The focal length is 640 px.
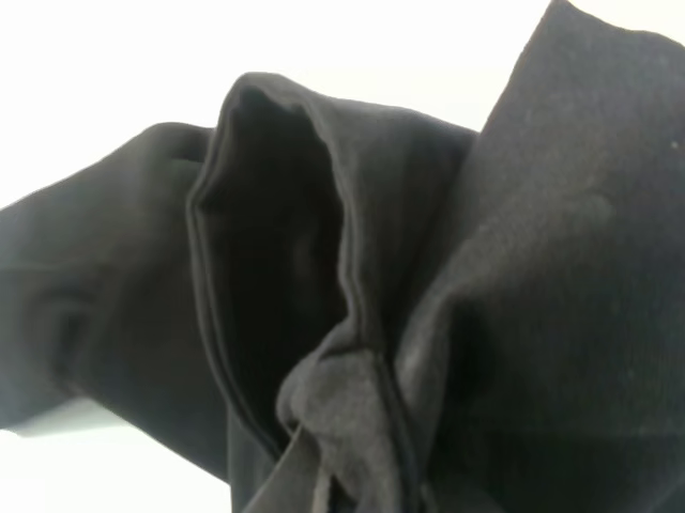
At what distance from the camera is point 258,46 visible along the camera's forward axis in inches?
11.69

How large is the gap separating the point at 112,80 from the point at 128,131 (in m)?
0.027

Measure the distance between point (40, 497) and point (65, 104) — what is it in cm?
17.6

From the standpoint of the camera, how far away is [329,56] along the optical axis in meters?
0.292

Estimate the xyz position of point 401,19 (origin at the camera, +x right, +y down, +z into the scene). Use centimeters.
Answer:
(2.8, -10.8, 29.0)

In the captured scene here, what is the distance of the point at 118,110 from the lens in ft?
0.990

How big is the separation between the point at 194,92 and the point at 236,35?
33 millimetres

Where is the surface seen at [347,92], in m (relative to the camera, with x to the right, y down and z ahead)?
(0.003, -0.075, 0.289)

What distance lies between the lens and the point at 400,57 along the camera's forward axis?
288 mm

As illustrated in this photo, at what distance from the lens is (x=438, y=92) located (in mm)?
283

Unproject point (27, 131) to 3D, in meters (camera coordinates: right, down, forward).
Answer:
(-0.148, -0.061, 0.307)

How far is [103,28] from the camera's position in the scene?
0.310 m

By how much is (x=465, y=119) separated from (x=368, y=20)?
0.208ft

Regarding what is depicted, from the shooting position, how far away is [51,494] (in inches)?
10.71

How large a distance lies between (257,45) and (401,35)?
0.066 m

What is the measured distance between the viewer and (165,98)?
0.981 ft

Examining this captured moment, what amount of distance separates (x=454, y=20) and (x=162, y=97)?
0.137 meters

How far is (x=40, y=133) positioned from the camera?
30.6cm
